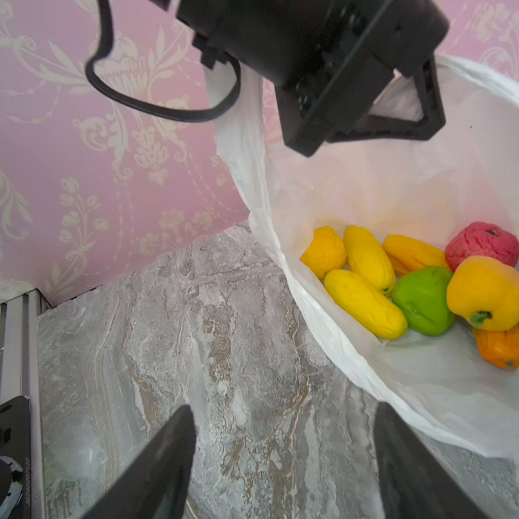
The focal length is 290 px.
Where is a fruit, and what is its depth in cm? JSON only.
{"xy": [350, 289], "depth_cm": 37.1}
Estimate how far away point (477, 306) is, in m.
0.281
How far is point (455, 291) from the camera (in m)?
0.298
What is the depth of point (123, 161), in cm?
48.7
